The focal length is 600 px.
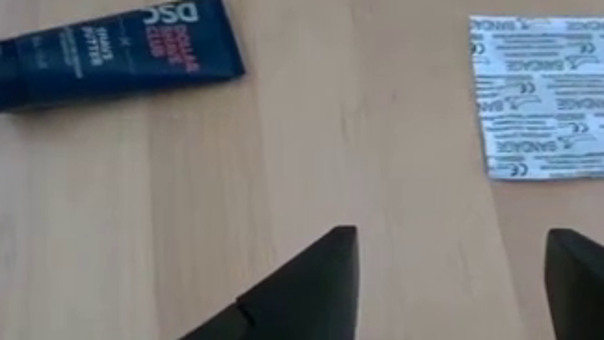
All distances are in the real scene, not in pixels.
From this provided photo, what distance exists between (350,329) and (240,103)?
187 millimetres

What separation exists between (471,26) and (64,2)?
0.189 metres

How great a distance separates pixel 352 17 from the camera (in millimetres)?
284

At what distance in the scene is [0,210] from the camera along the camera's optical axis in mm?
264

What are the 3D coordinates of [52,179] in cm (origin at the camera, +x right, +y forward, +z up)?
(-10.0, 26.7, -0.3)

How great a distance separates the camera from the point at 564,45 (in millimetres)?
271

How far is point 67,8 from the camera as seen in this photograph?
0.295 metres

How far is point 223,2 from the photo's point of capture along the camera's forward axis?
0.290 metres

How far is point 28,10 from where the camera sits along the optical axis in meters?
0.295

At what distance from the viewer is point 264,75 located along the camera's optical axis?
0.908 feet

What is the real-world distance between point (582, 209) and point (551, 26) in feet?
0.300

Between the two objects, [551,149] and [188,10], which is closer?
[551,149]

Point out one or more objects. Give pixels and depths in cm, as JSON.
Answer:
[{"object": "silvery square blister packet", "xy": [577, 95], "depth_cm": 26.2}, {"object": "small dark tube", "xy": [105, 49], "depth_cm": 26.2}]

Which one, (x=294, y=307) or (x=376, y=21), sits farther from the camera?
(x=376, y=21)

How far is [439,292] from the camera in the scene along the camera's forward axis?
0.239m

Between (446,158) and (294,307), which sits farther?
(446,158)

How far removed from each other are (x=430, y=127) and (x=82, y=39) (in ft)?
0.488

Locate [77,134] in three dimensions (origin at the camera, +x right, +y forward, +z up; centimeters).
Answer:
(-9.3, 27.3, 1.5)
